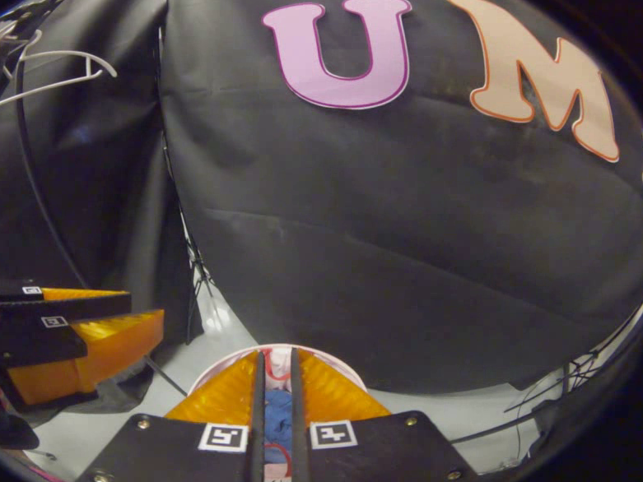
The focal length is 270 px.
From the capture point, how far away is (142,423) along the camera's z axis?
0.050 metres

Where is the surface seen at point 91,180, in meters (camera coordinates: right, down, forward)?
(-0.505, -0.164, 0.409)

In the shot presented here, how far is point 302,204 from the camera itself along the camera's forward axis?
0.549m

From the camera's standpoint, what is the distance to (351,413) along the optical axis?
8.0 cm

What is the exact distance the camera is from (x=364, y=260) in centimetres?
56.3

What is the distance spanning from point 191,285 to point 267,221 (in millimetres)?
472

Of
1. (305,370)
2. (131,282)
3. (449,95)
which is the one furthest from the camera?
(131,282)

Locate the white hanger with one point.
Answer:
(58,71)

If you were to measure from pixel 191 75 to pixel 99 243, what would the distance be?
530mm

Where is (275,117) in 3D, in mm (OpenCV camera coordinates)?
(-81, -277, 459)

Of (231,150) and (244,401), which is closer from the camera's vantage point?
(244,401)

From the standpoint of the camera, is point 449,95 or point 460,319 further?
point 460,319

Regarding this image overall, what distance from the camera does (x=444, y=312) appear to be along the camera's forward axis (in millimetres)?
548

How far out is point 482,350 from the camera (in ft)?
1.821

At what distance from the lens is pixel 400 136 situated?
0.397 metres

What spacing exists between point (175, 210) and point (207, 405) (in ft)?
2.356

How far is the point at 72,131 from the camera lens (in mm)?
316

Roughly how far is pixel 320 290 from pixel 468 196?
434mm
